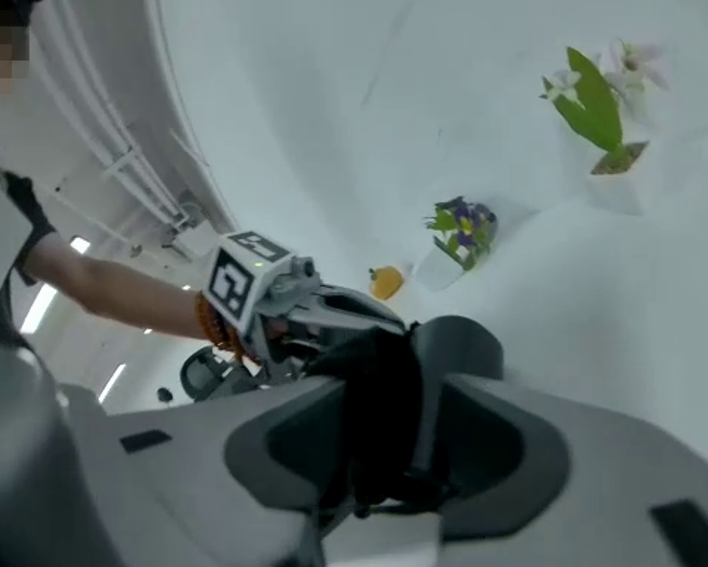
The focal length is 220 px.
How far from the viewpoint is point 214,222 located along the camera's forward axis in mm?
3213

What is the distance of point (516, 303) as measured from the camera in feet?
0.60

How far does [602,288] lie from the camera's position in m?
0.10

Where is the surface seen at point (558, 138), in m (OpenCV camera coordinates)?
(0.224, -0.163, 0.153)

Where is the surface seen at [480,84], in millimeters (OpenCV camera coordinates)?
(138, -232, 173)

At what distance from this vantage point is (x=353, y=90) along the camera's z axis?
0.971 ft

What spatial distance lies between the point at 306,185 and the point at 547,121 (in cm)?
64.3

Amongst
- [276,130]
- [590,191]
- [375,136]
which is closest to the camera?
[590,191]

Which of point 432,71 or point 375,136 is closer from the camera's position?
point 432,71

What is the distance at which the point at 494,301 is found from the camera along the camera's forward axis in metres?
0.21

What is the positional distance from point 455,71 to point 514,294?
274mm

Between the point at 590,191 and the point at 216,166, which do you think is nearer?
the point at 590,191

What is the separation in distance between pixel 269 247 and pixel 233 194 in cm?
158.2

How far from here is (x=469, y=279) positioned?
0.971ft

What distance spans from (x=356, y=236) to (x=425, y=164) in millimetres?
396

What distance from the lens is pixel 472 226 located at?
10.90 inches

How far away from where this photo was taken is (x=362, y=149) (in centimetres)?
39.3
